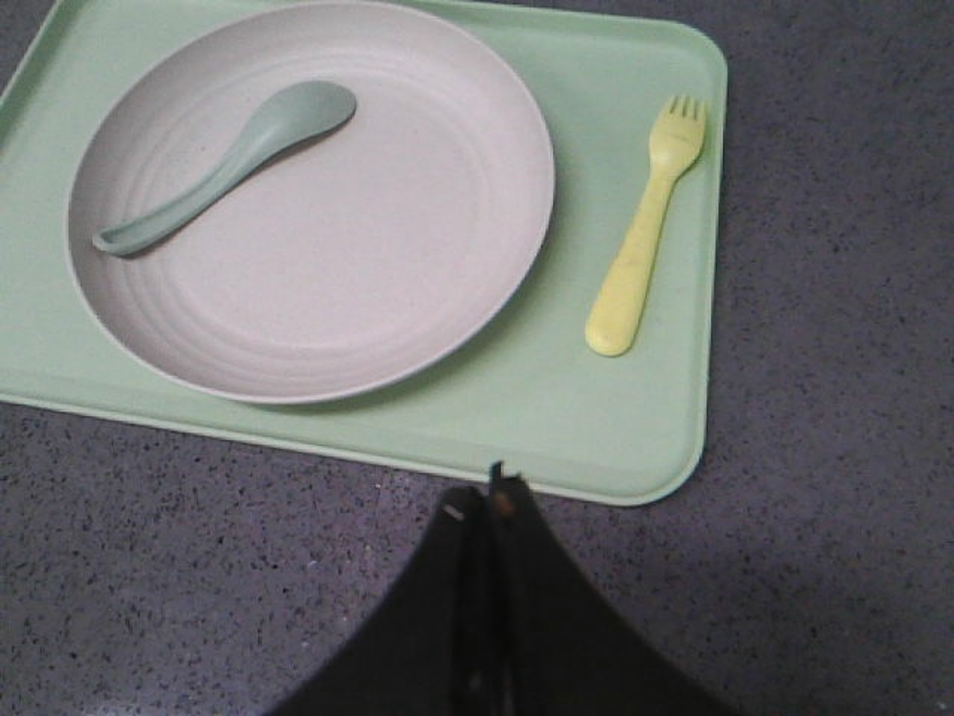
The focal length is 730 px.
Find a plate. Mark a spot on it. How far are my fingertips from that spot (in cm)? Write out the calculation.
Where the fingertips would meet: pixel (491, 542), depth: about 11.7 cm
Plate: pixel (376, 246), depth: about 35.6 cm
Ahead = object depth - fingertip depth = 35.6 - 11.7 = 23.9 cm
Right of the fingertips: about -5.0 cm
Down from the fingertips: about -7.8 cm
Distance = sqrt(ahead^2 + right^2 + down^2) = sqrt(23.9^2 + (-5.0)^2 + (-7.8)^2) = 25.6 cm
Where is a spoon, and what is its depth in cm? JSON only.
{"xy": [306, 111], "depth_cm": 37.6}
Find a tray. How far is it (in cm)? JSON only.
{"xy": [594, 428], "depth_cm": 31.4}
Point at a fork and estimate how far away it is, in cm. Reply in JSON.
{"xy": [677, 134], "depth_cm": 36.9}
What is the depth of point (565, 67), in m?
0.404
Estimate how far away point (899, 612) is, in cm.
28.0
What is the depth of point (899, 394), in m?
0.317
